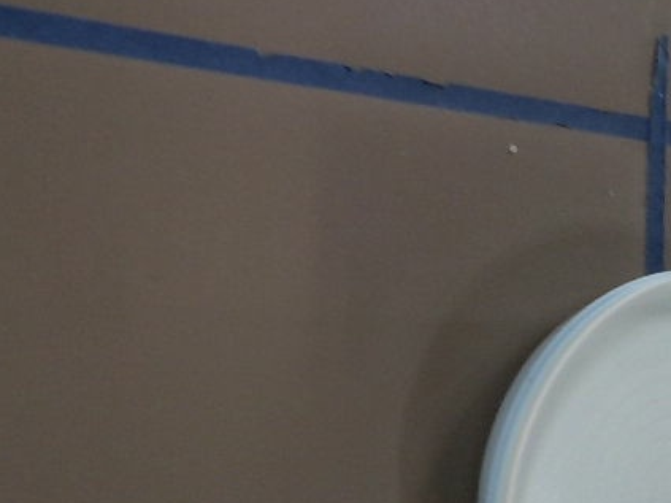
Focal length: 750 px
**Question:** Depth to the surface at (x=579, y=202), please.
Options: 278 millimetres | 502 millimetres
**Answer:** 278 millimetres

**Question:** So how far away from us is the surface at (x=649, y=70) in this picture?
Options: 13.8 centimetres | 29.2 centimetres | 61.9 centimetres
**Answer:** 29.2 centimetres

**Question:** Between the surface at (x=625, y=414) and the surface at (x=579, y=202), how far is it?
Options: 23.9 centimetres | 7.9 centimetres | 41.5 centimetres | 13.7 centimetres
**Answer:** 7.9 centimetres

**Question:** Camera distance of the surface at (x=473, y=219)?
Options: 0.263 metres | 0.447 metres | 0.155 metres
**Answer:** 0.263 metres

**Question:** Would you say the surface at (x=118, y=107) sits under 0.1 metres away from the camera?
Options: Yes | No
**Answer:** No

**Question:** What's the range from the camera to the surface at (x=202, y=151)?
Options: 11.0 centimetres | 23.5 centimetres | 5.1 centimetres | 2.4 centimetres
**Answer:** 23.5 centimetres

